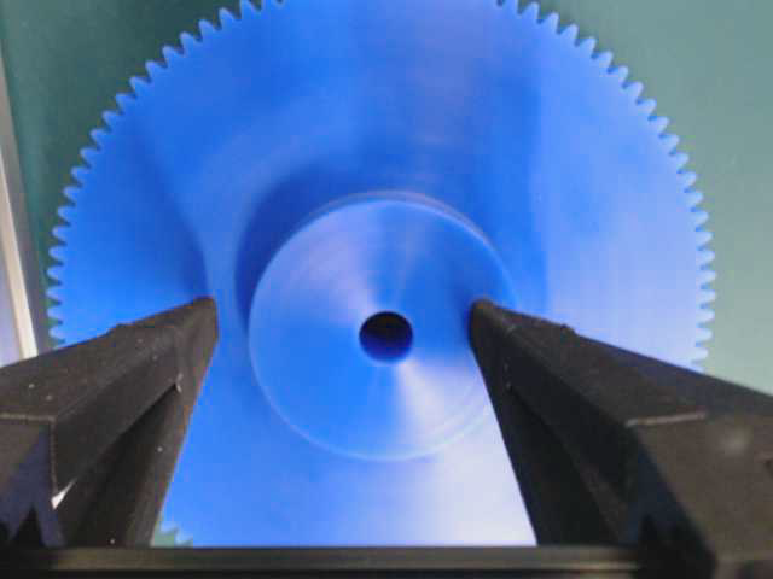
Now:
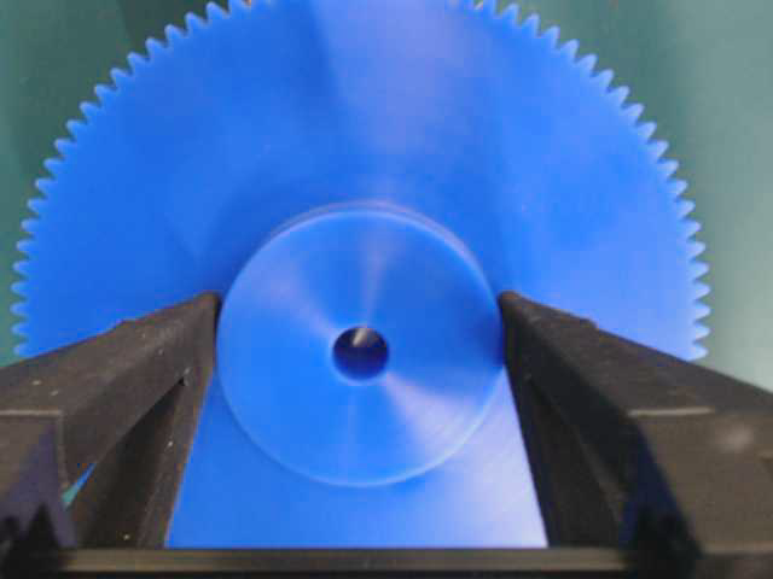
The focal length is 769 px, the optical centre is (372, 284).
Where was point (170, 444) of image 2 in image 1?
on the gripper
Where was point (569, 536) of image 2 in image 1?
on the gripper
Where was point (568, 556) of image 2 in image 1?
on the gripper
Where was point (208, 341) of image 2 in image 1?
moved
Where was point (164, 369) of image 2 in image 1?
on the gripper
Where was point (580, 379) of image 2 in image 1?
on the gripper
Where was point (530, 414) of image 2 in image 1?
on the gripper
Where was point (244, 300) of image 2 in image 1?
moved
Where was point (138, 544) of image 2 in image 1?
on the gripper
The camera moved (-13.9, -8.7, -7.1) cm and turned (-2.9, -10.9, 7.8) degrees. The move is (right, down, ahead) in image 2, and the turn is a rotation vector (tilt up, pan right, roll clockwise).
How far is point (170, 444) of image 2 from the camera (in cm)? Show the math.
Same point in image 1: it moves with the camera, so can't triangulate
Depth by eye ≈ 14.2 cm
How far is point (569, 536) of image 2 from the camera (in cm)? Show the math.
Same point in image 1: it moves with the camera, so can't triangulate
Depth by eye ≈ 12.3 cm
